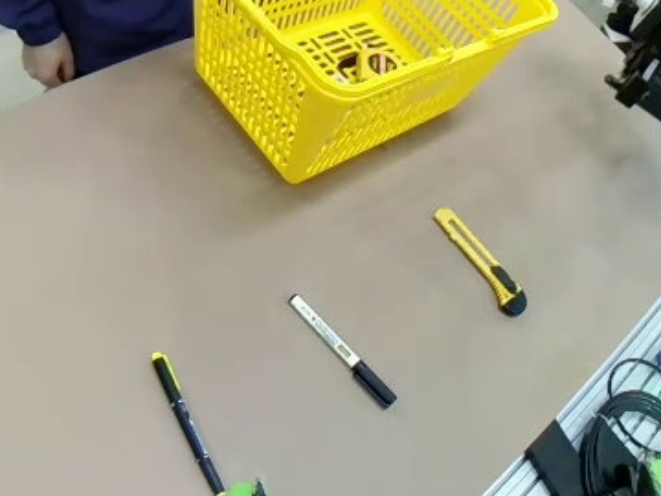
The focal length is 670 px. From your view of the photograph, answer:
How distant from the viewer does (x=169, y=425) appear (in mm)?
537

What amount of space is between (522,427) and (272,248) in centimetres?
30.6

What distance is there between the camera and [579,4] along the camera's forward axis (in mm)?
3121

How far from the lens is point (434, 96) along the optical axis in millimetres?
707

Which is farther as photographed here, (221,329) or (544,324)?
(544,324)

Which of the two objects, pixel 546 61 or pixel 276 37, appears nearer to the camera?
pixel 276 37

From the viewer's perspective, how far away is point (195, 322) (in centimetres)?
59.2

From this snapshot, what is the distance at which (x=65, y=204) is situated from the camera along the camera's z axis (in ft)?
2.007

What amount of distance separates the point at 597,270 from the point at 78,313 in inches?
23.25

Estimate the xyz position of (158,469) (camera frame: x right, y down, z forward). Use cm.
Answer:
(-14.4, 17.8, 51.5)

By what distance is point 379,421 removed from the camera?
0.593m

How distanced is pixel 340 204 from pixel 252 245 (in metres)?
0.112

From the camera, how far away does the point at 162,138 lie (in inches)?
26.83

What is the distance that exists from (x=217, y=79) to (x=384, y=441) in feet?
1.336

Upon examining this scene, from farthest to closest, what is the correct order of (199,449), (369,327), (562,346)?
(562,346)
(369,327)
(199,449)

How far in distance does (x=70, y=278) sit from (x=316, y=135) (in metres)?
0.259

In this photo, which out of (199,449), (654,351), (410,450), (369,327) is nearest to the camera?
(199,449)

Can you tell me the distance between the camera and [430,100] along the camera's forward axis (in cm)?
72.0

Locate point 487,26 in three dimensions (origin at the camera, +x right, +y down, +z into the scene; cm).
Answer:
(18.4, -26.9, 75.7)

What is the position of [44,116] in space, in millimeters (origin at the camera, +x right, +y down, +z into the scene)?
(-303, -139, 652)

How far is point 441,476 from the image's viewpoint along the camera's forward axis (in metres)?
0.580

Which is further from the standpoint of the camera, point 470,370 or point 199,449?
point 470,370

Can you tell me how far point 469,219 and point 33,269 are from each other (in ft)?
1.536
